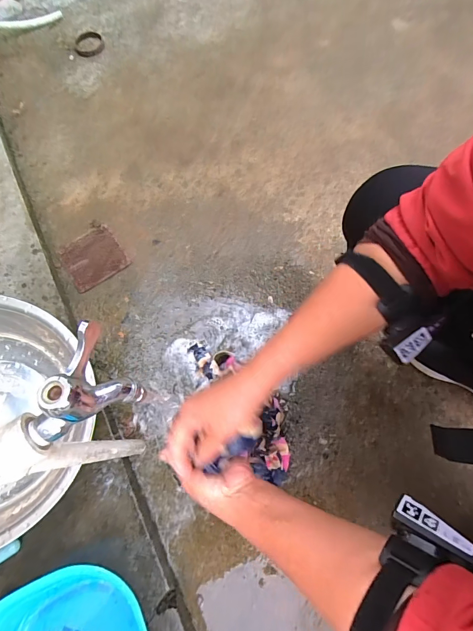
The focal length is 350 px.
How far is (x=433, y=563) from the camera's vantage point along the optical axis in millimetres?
284

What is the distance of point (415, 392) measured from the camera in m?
0.646

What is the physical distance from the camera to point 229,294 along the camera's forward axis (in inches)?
29.89

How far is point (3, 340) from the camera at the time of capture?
0.597 metres

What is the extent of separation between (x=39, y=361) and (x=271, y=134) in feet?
2.348

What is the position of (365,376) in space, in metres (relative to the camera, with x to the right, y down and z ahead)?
(0.243, 0.115, 0.657)

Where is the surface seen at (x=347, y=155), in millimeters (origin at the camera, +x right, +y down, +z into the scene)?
(263, -378, 824)

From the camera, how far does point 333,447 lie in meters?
0.625

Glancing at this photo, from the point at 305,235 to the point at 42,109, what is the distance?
0.744m

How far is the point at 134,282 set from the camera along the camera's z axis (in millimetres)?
741

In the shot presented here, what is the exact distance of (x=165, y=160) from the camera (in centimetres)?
84.6

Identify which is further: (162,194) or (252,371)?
(162,194)

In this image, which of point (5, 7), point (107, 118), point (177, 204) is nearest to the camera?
point (177, 204)

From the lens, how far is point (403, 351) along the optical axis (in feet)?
1.183

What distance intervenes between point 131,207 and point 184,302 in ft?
0.855

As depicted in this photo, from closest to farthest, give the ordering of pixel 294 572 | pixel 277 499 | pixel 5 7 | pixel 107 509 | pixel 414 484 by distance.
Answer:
pixel 294 572, pixel 277 499, pixel 107 509, pixel 414 484, pixel 5 7

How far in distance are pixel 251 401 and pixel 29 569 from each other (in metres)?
0.474

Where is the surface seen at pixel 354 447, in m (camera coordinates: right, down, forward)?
(0.212, 0.237, 0.623)

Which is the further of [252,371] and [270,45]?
[270,45]

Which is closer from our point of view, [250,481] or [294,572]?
[294,572]

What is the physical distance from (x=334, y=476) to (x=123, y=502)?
1.178 feet

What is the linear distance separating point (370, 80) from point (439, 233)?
83.4 centimetres

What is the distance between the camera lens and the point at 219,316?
750 mm
